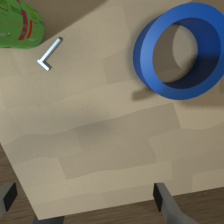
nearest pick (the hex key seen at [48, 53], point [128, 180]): hex key seen at [48, 53]
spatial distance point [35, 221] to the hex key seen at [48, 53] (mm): 483
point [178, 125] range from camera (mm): 278
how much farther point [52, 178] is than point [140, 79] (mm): 50
